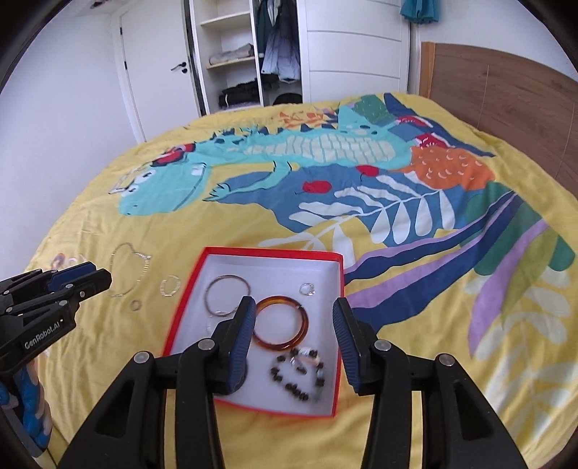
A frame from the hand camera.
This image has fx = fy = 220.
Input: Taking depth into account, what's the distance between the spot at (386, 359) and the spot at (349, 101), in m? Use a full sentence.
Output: The spot at (349, 101) lies at a distance from the spot at (386, 359) of about 1.129 meters.
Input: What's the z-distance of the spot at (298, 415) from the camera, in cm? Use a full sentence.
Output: From the viewpoint of this photo, the spot at (298, 415) is 17.2 centimeters away.
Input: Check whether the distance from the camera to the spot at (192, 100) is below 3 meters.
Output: Yes.
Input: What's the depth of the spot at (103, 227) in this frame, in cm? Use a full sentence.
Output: From the lens, the spot at (103, 227) is about 45.1 centimeters away.
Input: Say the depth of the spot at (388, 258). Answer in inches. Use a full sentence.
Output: The spot at (388, 258) lies at roughly 12.4 inches from the camera.
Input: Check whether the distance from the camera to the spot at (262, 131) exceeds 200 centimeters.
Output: No.
